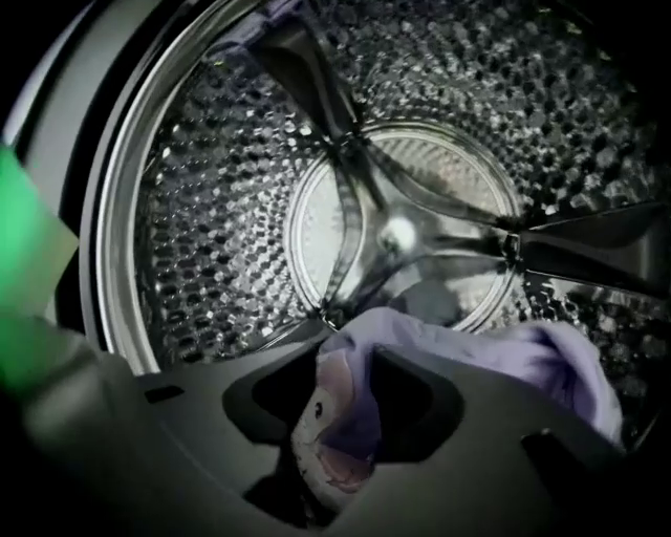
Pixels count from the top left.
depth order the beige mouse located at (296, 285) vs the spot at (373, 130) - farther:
beige mouse not visible
